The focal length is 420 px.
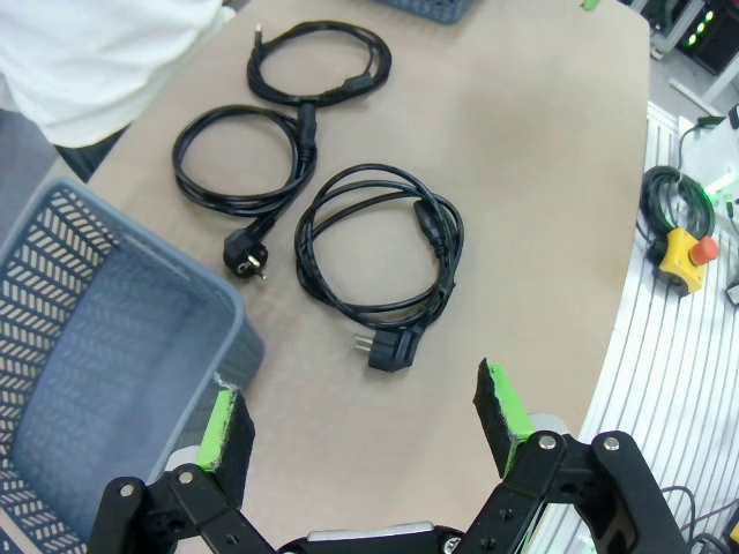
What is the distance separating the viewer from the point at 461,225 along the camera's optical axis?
39.1 centimetres

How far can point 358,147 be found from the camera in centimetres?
43.2

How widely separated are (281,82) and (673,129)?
773 millimetres

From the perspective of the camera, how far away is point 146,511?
0.270ft

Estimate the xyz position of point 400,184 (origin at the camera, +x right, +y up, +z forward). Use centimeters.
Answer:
(2.8, 9.8, 40.5)

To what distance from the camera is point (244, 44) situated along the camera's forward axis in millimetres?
477

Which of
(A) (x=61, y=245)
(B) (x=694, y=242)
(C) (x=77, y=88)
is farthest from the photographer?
(B) (x=694, y=242)

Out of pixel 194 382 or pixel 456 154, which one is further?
pixel 456 154

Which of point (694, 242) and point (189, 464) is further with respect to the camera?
point (694, 242)

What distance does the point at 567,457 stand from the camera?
9.3 cm

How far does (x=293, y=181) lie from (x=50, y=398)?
341 mm

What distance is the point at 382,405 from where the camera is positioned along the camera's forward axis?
1.160ft

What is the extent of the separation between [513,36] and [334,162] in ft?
1.134

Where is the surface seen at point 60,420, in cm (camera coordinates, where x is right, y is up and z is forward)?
(-31.3, -13.8, 32.3)

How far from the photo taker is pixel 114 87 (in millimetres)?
416

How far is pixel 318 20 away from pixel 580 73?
377 millimetres

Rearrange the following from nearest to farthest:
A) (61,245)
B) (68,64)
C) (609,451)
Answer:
1. (609,451)
2. (61,245)
3. (68,64)

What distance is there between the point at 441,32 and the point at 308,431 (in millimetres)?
518

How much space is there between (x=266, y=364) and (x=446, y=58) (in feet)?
1.401

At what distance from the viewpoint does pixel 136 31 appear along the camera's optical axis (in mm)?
386

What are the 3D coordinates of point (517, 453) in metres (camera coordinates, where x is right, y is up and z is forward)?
(0.038, -0.044, 0.098)

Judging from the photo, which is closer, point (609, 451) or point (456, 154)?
point (609, 451)

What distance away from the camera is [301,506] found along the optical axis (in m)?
0.323
